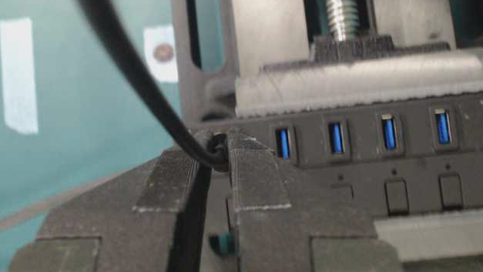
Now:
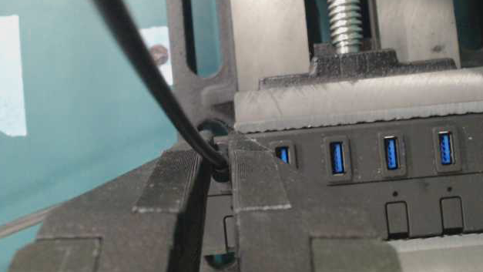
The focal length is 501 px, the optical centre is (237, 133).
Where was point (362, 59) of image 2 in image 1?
[359, 45]
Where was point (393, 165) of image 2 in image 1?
[391, 145]
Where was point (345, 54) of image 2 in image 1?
[342, 41]
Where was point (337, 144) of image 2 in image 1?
[336, 125]
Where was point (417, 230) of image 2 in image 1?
[416, 206]
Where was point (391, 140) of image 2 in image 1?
[389, 121]
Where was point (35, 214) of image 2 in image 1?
[45, 203]
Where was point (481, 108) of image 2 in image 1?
[477, 88]
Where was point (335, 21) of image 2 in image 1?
[332, 10]
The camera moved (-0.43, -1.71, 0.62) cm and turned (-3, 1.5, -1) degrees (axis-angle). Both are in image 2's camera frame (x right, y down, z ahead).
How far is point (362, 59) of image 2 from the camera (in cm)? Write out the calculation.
Same point in image 1: (359, 45)
Lens distortion: small
Corrected for the turn = (359, 45) rotated by (3, -1.5, 1) degrees = (348, 20)
Shift in y = 20 − 59 = -39 px
Pixels from centre = 20 − 133 = -113 px
Depth = (focal length × move down − pixels from centre × move ahead) / shift = (501 × (-1.71) − (-113) × 0.62) / (-39) = (-856.71 − (-70.06)) / (-39) = -786.65 / (-39) = 20.2 cm
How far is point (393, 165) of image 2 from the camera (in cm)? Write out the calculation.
Same point in image 1: (391, 145)
Lens distortion: small
Corrected for the turn = (391, 145) rotated by (3, -1.5, 1) degrees = (377, 121)
Shift in y = 121 − 165 = -44 px
Pixels from centre = 121 − 133 = -12 px
Depth = (focal length × move down − pixels from centre × move ahead) / shift = (501 × (-1.71) − (-12) × 0.62) / (-44) = (-856.71 − (-7.44)) / (-44) = -849.27 / (-44) = 19.3 cm
